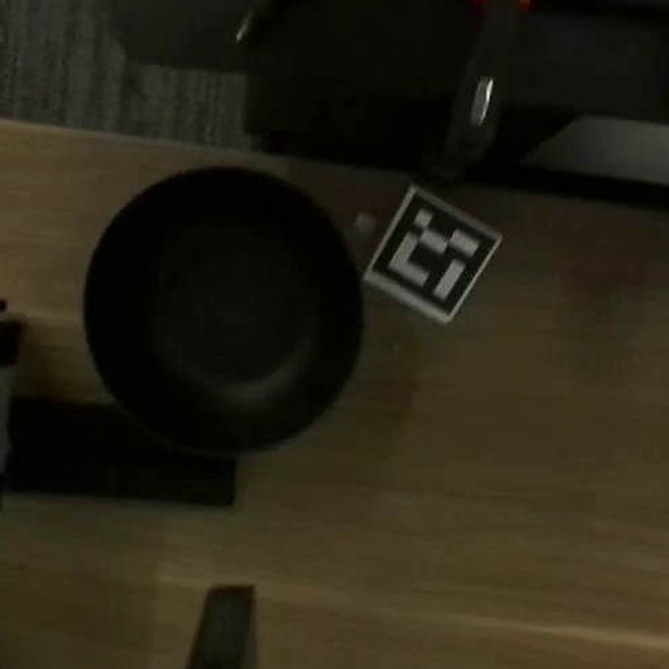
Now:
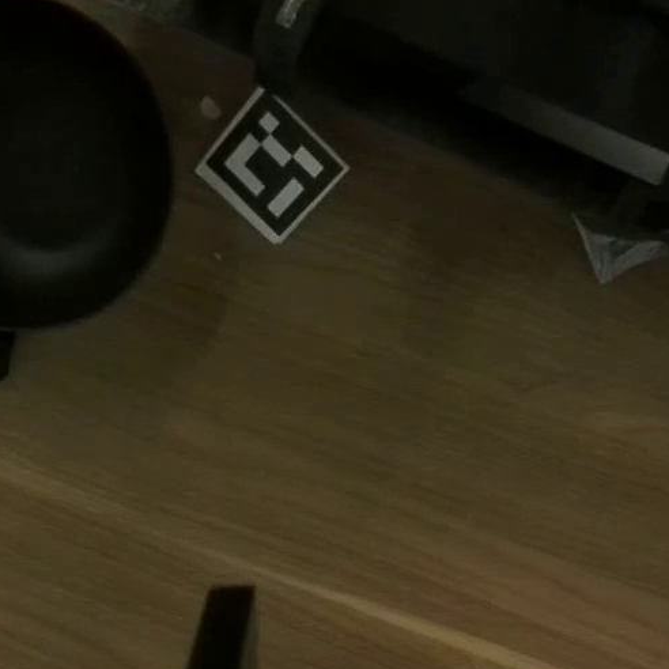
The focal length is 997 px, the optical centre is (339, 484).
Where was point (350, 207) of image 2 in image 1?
[506, 272]
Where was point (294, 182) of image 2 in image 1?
[454, 264]
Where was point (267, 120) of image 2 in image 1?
[421, 217]
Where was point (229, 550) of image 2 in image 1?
[458, 610]
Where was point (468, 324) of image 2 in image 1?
[634, 347]
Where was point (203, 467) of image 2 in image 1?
[424, 538]
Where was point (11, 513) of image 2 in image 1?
[262, 623]
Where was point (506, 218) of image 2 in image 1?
[645, 245]
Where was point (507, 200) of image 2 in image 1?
[643, 230]
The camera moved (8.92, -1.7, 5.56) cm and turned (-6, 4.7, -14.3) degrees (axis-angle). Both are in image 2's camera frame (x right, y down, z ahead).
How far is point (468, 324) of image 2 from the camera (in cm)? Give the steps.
Match in image 1: (634, 347)
Lens distortion: small
Corrected for the turn = (634, 347) rotated by (6, -4.7, 14.3) degrees = (589, 311)
Shift in x = 589 − 468 = 121 px
Pixels from centre = 589 − 339 = 250 px
Depth = (focal length × move right − pixels from centre × move ahead) / shift = (997 × 8.92 − 250 × 5.56) / 121 = (8893.24 − 1390) / 121 = 7503.24 / 121 = 62.0 cm
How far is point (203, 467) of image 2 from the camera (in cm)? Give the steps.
Match in image 1: (424, 538)
Lens distortion: small
Corrected for the turn = (424, 538) rotated by (6, -4.7, 14.3) degrees = (340, 444)
Shift in x = 340 − 203 = 137 px
Pixels from centre = 340 − 339 = 1 px
Depth = (focal length × move right − pixels from centre × move ahead) / shift = (997 × 8.92 − 1 × 5.56) / 137 = (8893.24 − 5.56) / 137 = 8887.68 / 137 = 64.9 cm
